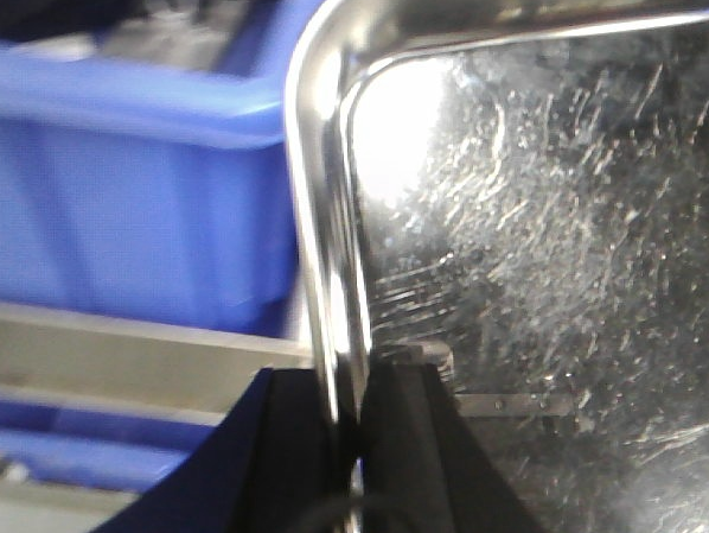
depth from camera for point (634, 467)
A) 4.1cm B) 8.2cm C) 16.4cm

C

How far off is point (343, 355) from whoever took this picture?
A) 12.4cm B) 8.8cm C) 6.2cm

A

Give me the range from the camera to point (37, 164).
A) 24.1cm B) 95.0cm C) 12.1cm D) 47.8cm

A

Hey, which is nearer the camera, point (234, 309) or point (382, 178)?
A) point (382, 178) B) point (234, 309)

A

I want to know how far point (87, 283) is from the camera.
A) 30.1cm B) 14.5cm

A

Give the depth of point (168, 146) relative to the camera.
A) 22.7cm B) 47.9cm C) 10.7cm D) 5.1cm

A

